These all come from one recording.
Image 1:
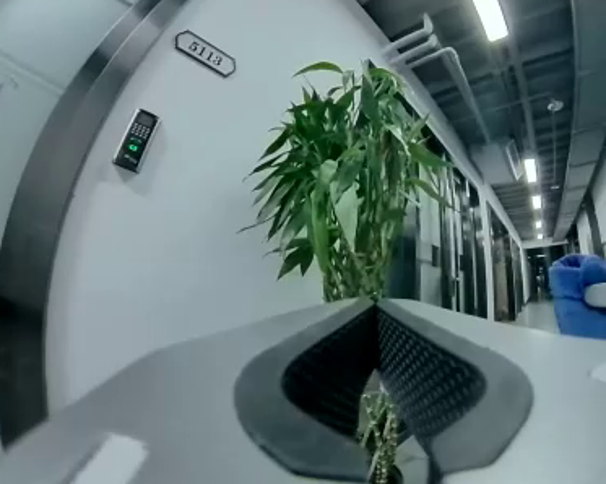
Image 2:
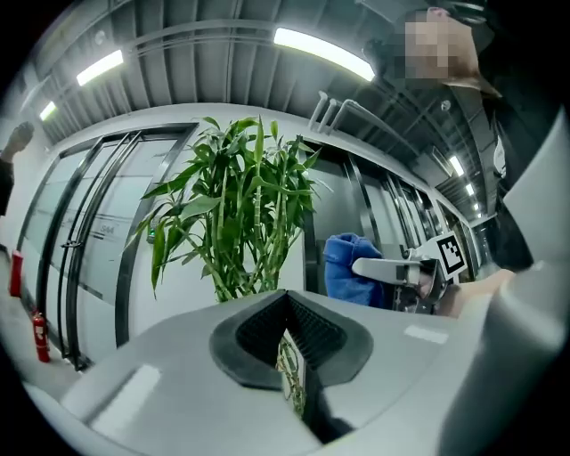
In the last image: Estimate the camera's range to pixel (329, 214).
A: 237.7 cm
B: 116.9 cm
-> B
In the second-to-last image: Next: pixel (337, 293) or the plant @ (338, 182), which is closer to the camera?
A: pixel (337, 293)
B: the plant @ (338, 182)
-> B
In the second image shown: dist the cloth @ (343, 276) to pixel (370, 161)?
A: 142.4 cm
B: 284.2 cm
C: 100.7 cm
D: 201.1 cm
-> D
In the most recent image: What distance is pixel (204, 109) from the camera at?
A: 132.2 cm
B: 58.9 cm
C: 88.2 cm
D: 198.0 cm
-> A
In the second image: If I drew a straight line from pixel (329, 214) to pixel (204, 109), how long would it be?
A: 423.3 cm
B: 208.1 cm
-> B
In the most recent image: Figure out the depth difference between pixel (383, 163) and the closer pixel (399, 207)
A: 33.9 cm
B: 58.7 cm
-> A
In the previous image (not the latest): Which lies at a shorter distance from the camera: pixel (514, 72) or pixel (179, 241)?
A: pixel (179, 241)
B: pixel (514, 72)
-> A
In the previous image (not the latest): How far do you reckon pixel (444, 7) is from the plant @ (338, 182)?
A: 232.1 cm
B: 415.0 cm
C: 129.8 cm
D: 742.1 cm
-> A
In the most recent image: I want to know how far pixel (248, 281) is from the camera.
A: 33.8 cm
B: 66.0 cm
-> A
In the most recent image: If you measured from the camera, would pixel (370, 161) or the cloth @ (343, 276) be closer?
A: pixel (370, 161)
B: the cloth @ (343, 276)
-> B
